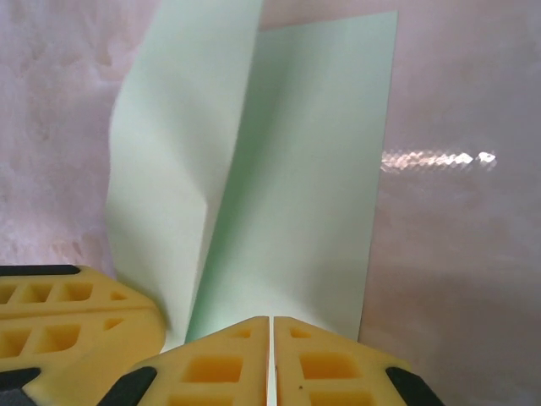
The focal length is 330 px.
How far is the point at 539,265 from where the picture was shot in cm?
6.4

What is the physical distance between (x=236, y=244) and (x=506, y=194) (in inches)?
3.04

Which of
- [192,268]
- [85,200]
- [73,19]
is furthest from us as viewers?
[85,200]

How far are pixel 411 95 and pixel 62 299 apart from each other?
123 mm

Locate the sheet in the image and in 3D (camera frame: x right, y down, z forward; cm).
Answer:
(286, 169), at (0.5, -1.1, 9.5)

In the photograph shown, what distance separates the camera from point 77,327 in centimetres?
10.2

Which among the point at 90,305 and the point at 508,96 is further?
the point at 90,305

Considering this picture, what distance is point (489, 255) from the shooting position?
6.9 cm

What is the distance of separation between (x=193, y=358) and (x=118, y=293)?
0.207 ft

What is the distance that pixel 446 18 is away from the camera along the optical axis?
0.066 m

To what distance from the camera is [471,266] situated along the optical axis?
0.233ft

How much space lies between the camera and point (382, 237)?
8.2 centimetres

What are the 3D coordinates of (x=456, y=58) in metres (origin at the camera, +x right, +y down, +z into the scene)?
(0.037, -0.030, 0.066)

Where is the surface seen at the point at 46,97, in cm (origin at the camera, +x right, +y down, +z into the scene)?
(-12.5, -6.0, 18.3)

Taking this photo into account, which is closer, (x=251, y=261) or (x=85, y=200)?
(x=251, y=261)

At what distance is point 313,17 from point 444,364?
3.55 inches

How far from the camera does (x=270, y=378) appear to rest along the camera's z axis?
0.114 meters

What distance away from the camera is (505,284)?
68 mm
